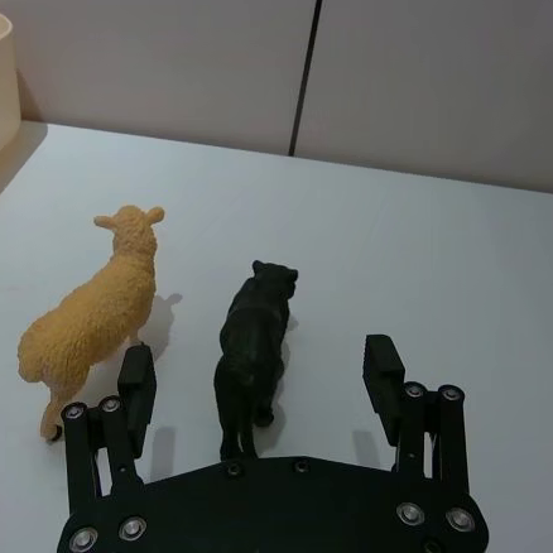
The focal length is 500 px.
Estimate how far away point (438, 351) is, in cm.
26.1
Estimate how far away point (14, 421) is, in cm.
20.3
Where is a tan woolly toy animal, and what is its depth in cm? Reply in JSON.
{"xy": [104, 312], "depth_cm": 19.1}
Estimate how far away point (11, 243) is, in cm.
28.6
